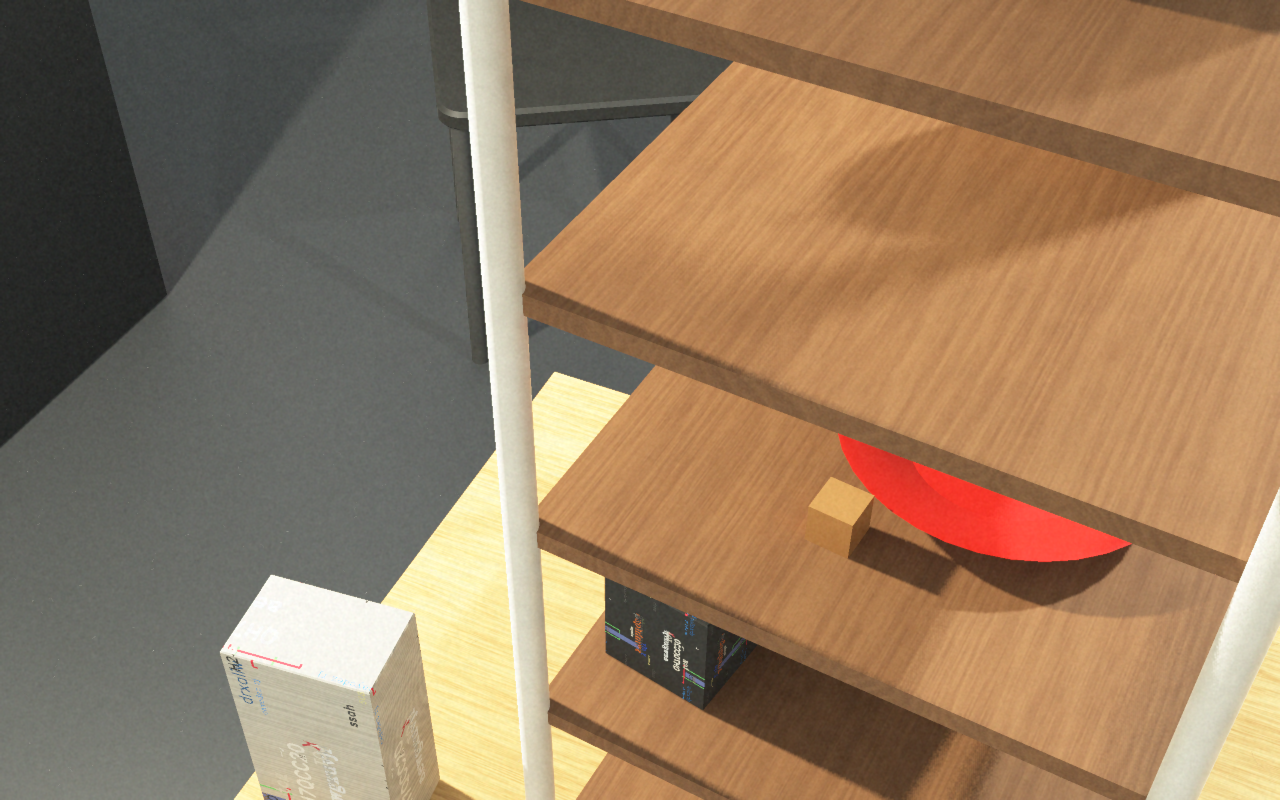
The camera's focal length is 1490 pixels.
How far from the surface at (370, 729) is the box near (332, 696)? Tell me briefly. Straight line: 3 cm.
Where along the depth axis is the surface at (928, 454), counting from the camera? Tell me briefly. Roughly 56 cm.
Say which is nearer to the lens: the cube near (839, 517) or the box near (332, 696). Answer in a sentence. The cube sits closer.
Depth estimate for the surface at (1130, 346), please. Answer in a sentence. The surface at (1130, 346) sits about 60 cm away.
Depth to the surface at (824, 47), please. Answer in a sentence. I'd say 48 cm.
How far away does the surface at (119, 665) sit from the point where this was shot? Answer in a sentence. The camera is 192 cm from the surface at (119, 665).
